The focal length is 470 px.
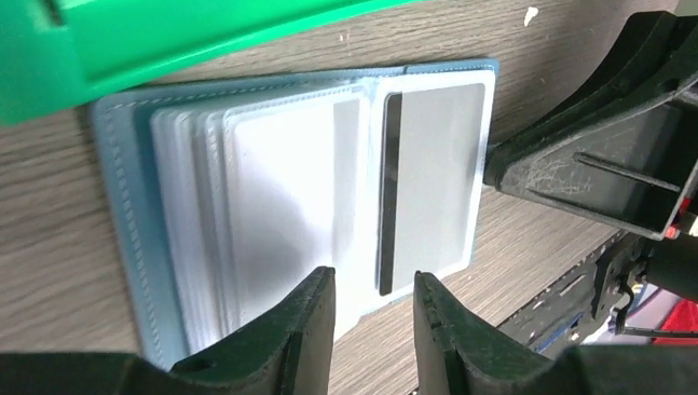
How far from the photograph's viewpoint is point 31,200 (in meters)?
0.115

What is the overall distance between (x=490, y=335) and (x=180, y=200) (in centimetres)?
9.3

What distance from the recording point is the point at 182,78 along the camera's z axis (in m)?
0.127

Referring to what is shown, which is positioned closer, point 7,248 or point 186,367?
point 186,367

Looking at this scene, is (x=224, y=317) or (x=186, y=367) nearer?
(x=186, y=367)

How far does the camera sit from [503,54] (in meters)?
0.208

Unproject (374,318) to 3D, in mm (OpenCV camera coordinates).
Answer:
(12, 57, 215)

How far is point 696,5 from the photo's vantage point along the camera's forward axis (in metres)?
0.219

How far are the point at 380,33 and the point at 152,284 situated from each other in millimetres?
109

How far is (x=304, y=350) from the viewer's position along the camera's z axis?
0.288 feet

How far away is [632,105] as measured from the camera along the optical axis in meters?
0.187

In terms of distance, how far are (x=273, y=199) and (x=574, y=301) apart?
12.62 inches

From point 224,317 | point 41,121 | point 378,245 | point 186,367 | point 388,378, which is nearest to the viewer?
point 186,367

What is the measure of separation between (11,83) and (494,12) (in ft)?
0.577

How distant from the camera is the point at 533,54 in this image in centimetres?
22.2

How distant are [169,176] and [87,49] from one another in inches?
2.19

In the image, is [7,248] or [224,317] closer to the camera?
[7,248]

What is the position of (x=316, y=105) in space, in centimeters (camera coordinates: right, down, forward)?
(-1.0, -2.8, 14.6)

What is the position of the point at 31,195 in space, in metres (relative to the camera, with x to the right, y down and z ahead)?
(-0.075, 0.000, 0.115)

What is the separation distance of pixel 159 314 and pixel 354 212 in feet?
0.238

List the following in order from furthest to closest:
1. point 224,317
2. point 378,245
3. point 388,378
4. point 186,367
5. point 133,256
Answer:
point 388,378, point 378,245, point 224,317, point 133,256, point 186,367

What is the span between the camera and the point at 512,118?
229mm

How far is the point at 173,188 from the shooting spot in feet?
0.438
